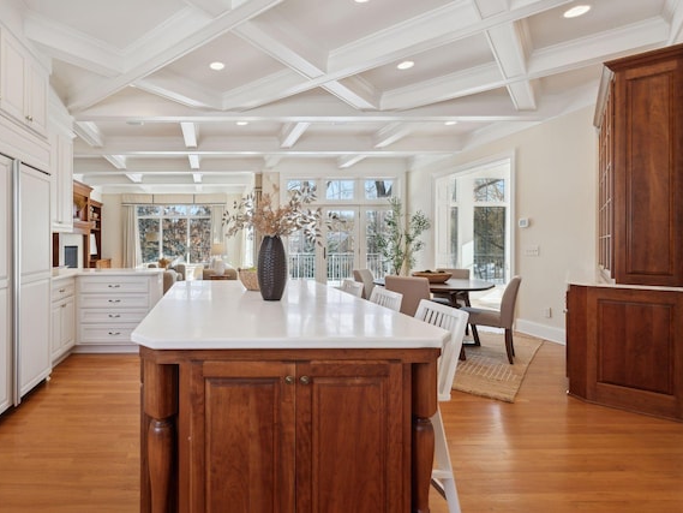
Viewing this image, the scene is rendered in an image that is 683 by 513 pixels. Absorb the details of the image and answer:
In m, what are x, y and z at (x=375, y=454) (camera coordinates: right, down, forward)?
(0.10, 0.61, 1.36)

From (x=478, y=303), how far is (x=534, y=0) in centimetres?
587

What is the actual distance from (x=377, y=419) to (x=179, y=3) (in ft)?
9.96

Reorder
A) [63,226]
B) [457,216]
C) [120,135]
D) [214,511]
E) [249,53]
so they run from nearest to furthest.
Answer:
[214,511]
[249,53]
[63,226]
[120,135]
[457,216]

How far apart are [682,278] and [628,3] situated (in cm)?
199

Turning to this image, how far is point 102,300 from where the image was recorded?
15.0 ft

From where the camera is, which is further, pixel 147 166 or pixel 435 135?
pixel 147 166

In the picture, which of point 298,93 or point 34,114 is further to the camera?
point 298,93

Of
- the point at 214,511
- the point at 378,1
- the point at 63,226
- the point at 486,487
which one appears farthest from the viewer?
the point at 63,226

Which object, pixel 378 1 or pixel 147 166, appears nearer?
pixel 378 1

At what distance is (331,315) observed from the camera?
1.78 meters

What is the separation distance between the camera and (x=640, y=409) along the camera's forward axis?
117 inches

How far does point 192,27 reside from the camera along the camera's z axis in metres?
3.09

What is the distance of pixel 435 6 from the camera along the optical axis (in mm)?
3145

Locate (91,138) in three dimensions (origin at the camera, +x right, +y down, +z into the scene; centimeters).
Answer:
(-334, -157, 586)

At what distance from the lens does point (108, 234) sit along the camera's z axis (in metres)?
11.7

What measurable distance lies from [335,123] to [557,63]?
7.95 ft

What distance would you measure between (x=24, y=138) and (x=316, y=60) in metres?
2.23

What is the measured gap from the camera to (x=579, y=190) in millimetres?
4979

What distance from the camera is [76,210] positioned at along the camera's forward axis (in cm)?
874

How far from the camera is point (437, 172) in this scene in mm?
7493

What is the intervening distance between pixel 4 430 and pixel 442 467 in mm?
2607

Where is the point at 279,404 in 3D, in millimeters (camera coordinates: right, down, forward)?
(-191, 452, 1346)
